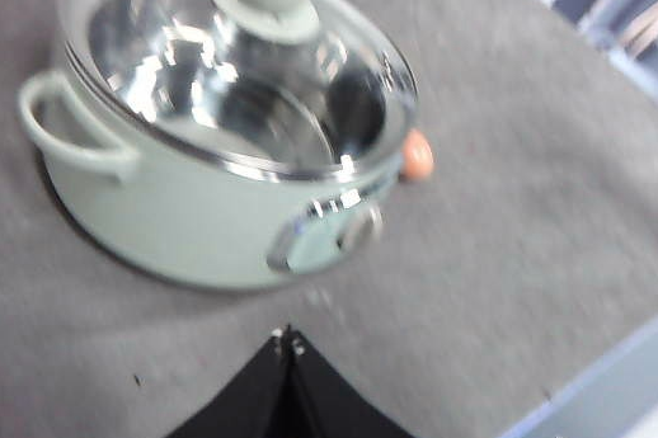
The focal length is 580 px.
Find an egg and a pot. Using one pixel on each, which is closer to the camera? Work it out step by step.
Egg: pixel (418, 156), depth ≈ 56.0 cm
Pot: pixel (188, 202), depth ≈ 32.4 cm
Depths: 32.4 < 56.0
Answer: pot
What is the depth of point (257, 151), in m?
0.50
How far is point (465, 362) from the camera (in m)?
0.45
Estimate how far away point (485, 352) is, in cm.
46.7
